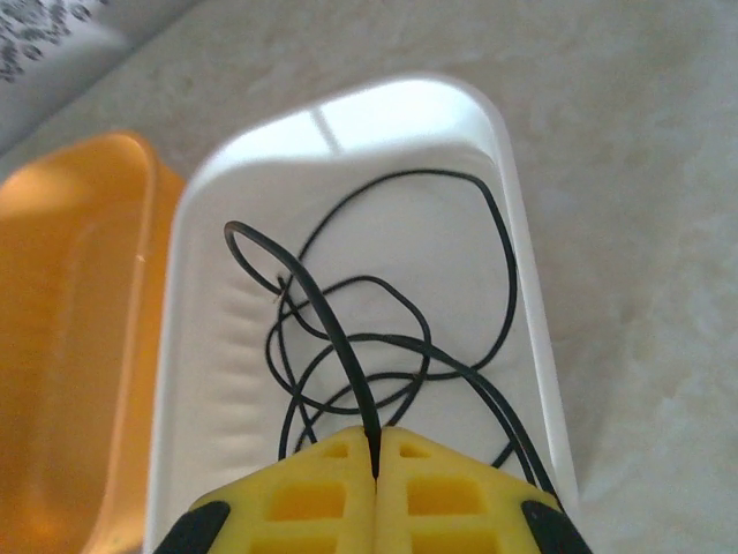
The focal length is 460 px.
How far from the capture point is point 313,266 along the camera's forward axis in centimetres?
26.2

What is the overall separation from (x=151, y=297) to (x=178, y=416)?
0.215ft

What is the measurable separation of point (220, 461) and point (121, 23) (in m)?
0.39

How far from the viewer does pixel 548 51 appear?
0.808 feet

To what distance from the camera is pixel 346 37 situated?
309 mm

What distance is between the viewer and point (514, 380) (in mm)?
202

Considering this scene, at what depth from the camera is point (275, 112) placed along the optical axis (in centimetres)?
31.5

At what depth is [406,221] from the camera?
0.809ft

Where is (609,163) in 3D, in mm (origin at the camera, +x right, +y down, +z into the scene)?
(116, -57, 216)

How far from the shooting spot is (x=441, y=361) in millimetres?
218

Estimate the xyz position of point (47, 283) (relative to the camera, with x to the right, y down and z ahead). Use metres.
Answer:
(-0.236, 0.001, 0.330)

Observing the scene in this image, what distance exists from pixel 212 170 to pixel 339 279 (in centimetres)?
8.7

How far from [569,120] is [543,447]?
160 mm

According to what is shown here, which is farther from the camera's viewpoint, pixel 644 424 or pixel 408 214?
pixel 408 214

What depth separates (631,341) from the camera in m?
0.19

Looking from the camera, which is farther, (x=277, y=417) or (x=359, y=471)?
(x=277, y=417)

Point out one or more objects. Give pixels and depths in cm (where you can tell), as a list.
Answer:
- black cable (326, 327)
- white tray (533, 299): 15.0 cm

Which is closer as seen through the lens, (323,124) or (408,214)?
(323,124)
